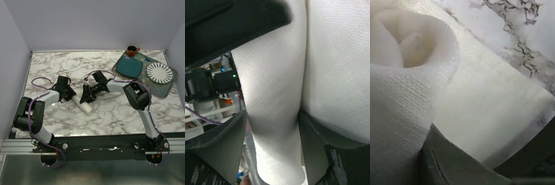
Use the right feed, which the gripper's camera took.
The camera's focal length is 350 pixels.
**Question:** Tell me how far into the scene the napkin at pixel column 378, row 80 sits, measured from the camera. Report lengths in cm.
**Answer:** 9.2cm

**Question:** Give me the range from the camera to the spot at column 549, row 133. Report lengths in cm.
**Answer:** 21.2cm

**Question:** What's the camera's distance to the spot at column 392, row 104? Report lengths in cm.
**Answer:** 9.7cm

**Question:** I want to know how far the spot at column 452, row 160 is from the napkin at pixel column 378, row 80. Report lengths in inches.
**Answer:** 1.1in

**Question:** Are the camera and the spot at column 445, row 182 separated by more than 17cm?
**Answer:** No

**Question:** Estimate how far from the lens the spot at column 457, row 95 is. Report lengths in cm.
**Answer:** 18.3cm

